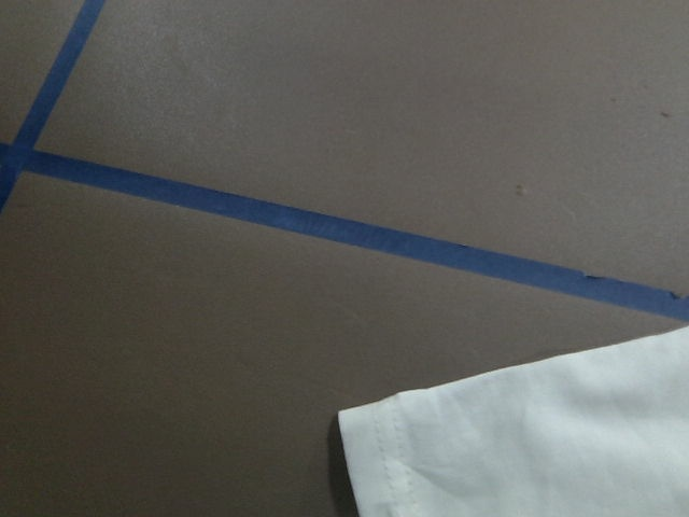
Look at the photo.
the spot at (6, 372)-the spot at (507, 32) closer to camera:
the spot at (6, 372)
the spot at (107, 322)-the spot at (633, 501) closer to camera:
the spot at (633, 501)
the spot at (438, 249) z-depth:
19 cm
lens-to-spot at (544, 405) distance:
17 cm
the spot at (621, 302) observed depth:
18 cm
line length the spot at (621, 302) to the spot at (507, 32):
12 cm
